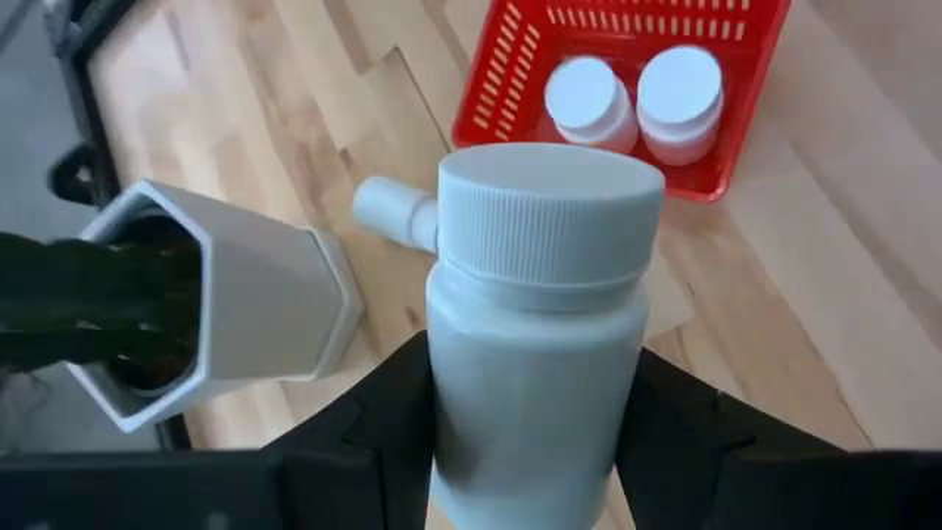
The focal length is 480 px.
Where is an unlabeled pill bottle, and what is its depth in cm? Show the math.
Pixel: (682, 75)
Endpoints: (638, 106), (721, 106)
Span in the image = 721 - 638 = 83 px
True span ≈ 3.7 cm
Distance = focal length * true span / span in the image = 480 * 3.7 / 83 = 21.4 cm
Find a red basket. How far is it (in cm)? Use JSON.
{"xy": [540, 31], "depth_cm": 31.1}
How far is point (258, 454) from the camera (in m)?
0.04
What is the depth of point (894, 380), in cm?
23.3
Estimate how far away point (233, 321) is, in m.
0.26
